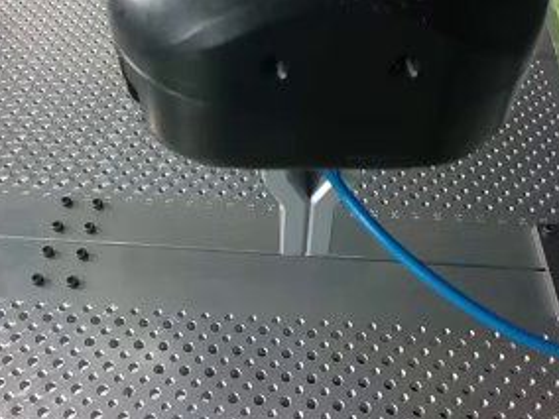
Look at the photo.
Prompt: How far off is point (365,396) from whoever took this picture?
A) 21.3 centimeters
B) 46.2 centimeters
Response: B

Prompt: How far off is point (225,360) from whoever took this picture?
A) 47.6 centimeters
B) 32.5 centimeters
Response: A

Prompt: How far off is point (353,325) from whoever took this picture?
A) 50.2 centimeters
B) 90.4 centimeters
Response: A

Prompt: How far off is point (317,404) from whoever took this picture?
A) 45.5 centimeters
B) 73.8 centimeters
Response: A

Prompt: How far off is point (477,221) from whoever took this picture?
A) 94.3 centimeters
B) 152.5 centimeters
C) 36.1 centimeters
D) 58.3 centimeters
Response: D

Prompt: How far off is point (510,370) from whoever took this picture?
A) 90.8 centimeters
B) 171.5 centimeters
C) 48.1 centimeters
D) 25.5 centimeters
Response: C

